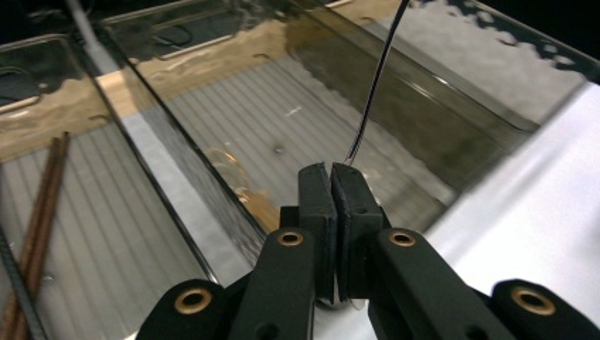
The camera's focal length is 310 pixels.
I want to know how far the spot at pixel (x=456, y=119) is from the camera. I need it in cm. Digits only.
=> 21.1
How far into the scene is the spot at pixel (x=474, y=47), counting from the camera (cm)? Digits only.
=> 33.2
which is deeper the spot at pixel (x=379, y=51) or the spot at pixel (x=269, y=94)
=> spot at pixel (x=269, y=94)
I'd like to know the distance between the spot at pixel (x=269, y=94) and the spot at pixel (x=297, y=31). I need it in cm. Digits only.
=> 6.6
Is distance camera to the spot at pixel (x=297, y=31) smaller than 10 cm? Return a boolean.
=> false
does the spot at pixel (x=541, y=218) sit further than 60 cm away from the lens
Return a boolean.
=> false
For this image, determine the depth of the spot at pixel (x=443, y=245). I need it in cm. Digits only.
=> 22.7
